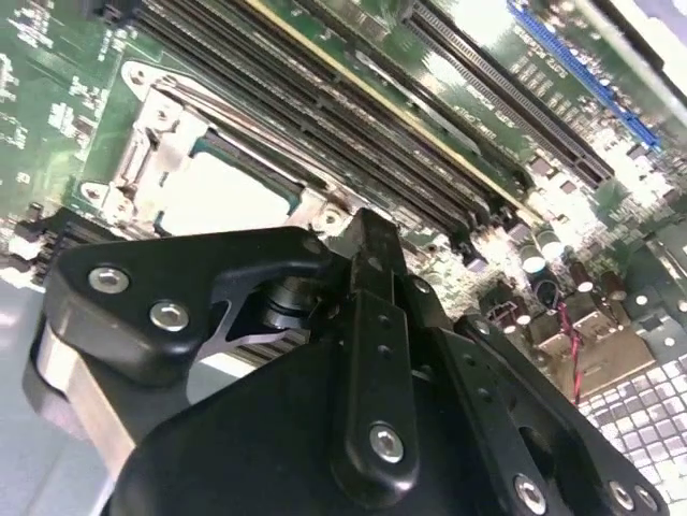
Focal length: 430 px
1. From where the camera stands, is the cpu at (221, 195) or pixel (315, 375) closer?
Pixel (315, 375).
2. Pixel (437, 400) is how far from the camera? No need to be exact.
3 in.
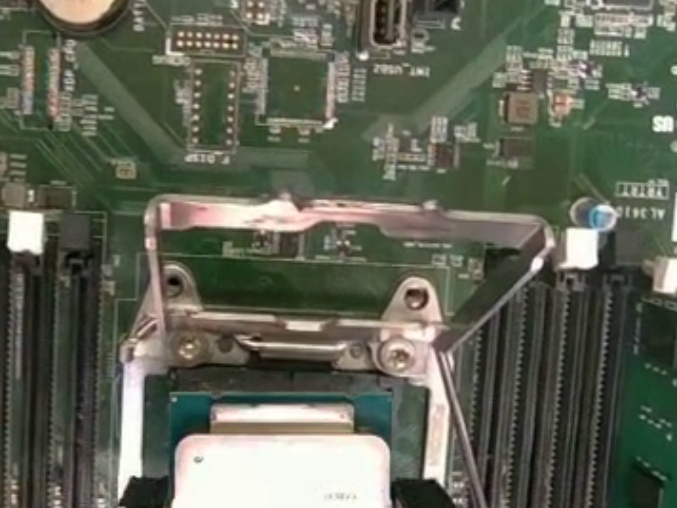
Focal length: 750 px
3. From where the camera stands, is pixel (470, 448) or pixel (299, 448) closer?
Pixel (299, 448).
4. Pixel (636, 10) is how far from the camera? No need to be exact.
7 in.
